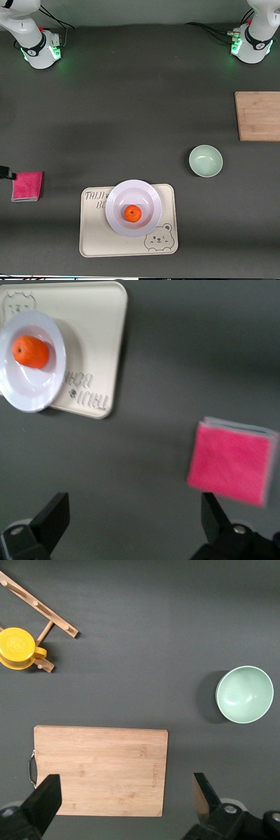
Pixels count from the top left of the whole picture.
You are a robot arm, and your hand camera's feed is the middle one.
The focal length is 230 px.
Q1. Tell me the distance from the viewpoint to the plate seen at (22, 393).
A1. approx. 0.546 m

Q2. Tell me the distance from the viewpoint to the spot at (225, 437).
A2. approx. 0.353 m

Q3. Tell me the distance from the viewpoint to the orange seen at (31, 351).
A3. approx. 0.479 m

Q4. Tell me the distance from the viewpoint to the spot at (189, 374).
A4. approx. 0.389 m

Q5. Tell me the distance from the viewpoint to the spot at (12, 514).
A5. approx. 0.608 m

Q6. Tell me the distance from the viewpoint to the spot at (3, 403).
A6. approx. 0.599 m

